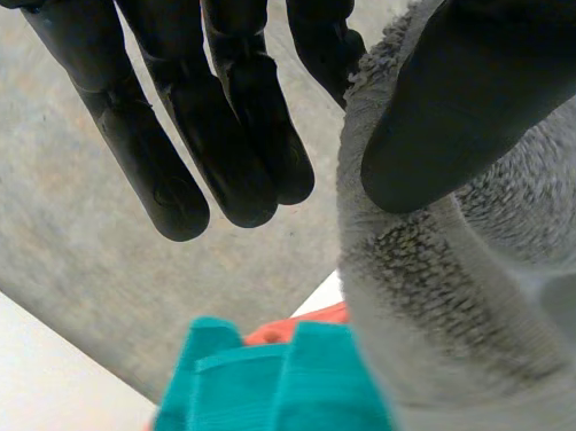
**Question:** If I'm looking through this camera, how far away is the point at (328, 100)?
**Answer:** 0.738 m

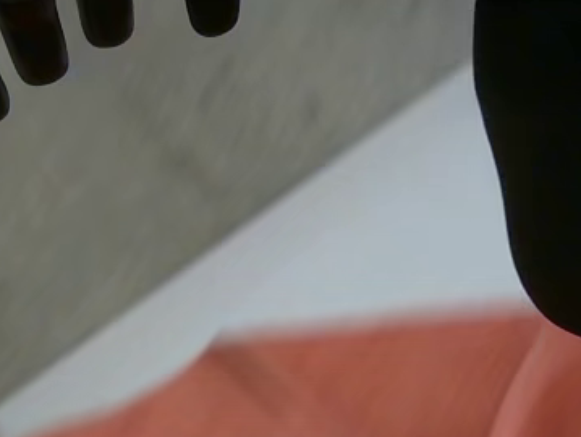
**Question:** If I'm looking through this camera, how far away is the point at (256, 34)?
**Answer:** 0.755 m

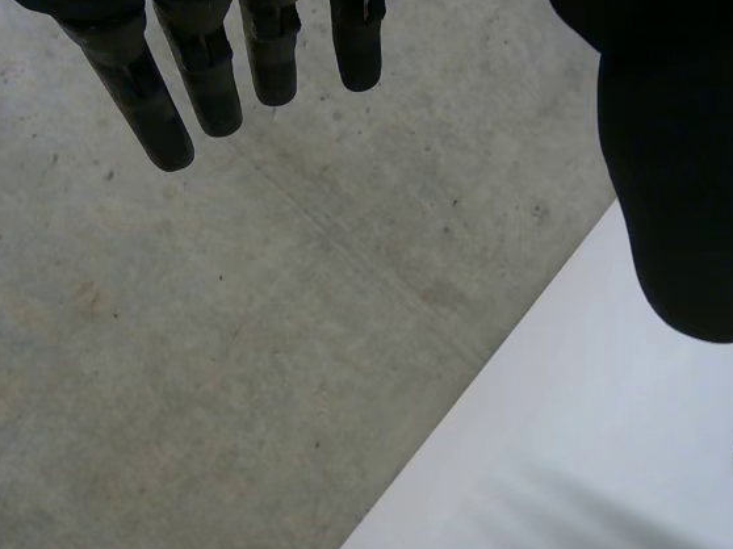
**Question:** If I'm looking through this camera, how far away is the point at (306, 218)?
**Answer:** 0.636 m

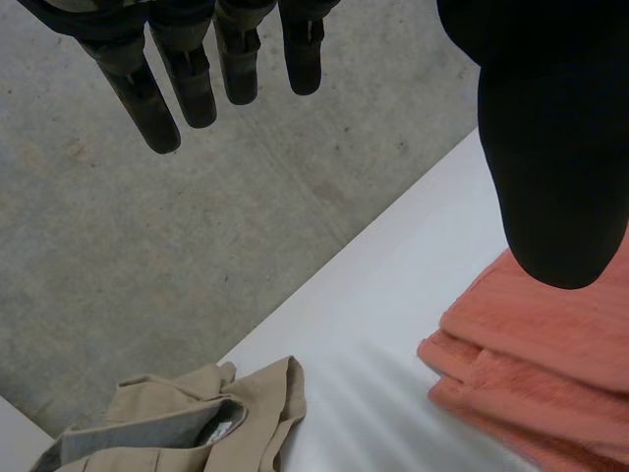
**Question:** If I'm looking through this camera, how far away is the point at (33, 354)?
**Answer:** 0.591 m

